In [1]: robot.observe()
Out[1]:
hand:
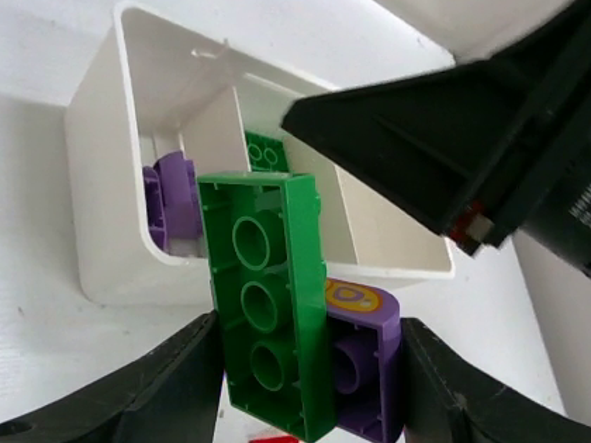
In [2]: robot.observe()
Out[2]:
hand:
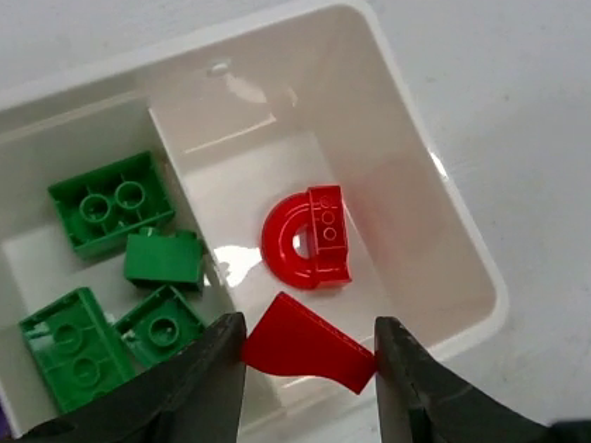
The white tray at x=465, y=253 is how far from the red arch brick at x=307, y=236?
approx. 9.4 centimeters
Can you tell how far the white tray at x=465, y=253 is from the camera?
approx. 20.4 centimeters
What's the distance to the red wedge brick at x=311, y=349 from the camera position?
approx. 13.3 centimeters
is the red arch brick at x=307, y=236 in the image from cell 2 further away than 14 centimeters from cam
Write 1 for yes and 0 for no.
1
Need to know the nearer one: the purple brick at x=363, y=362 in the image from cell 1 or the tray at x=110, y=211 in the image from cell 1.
the purple brick
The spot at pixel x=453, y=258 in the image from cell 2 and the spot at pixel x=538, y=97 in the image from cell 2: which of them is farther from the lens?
the spot at pixel x=538, y=97 in the image from cell 2
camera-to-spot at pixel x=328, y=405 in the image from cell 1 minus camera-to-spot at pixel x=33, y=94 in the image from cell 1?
approx. -21.0 centimeters
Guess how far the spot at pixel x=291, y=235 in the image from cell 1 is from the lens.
approx. 11.9 centimeters
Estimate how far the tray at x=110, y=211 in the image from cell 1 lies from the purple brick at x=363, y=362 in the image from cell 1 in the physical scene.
approx. 18.8 centimeters
